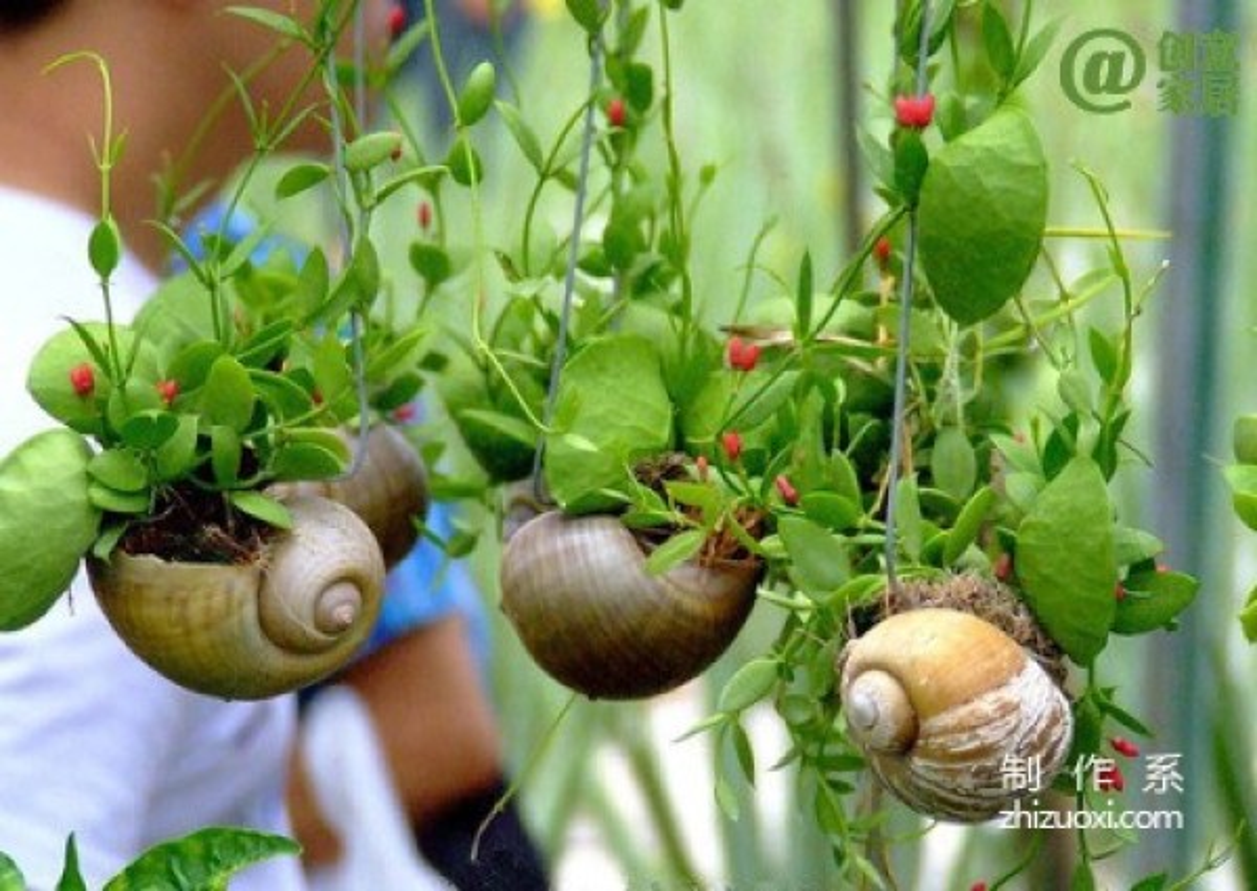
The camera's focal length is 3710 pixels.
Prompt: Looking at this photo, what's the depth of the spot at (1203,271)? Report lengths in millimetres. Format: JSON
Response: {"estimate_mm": 1155}

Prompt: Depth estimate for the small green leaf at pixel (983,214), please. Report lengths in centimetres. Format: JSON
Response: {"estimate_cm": 71.9}

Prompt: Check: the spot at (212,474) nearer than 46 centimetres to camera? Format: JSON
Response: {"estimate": false}

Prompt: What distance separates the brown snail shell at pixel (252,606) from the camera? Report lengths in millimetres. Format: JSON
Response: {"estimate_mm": 773}

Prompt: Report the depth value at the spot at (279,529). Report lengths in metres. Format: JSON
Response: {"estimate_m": 0.785}

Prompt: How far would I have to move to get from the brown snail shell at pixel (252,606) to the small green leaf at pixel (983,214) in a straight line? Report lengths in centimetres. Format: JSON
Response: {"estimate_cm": 17.5}

